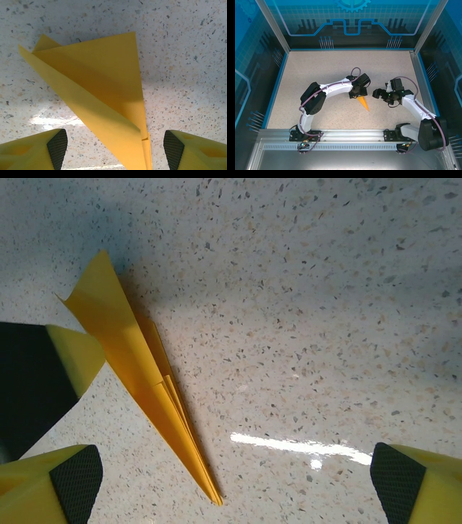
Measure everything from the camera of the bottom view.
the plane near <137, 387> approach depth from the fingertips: 0.106m
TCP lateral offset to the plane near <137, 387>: left by 0.071m
